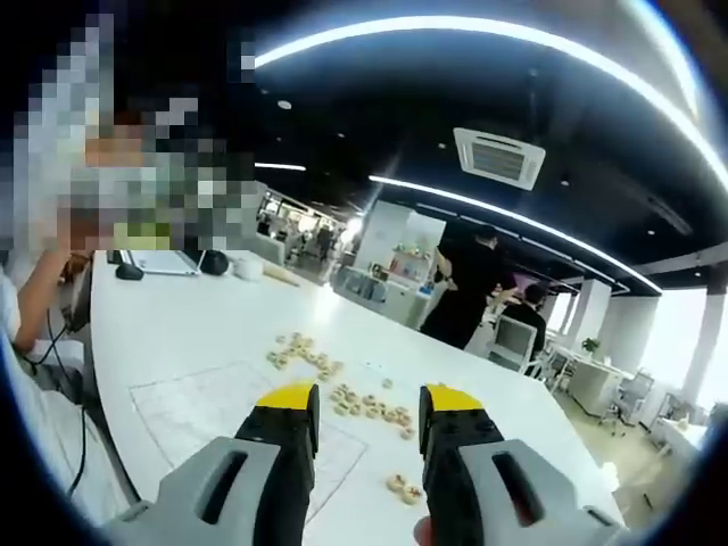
<question>Looking at this photo, what's the depth of the spot at (374, 125) in feet?</question>
<answer>8.5 feet.</answer>
<question>The spot at (195, 406) nearer to the lens than the spot at (528, 211)? Reply YES or NO.</question>
<answer>YES.</answer>
<question>i need the depth for the spot at (331, 183)
Report lengths in feet.</question>
<answer>16.6 feet.</answer>
<question>If you stretched a string from the spot at (374, 125) straight to the board located at (229, 415), how long would it be in feet?</question>
<answer>10.3 feet.</answer>
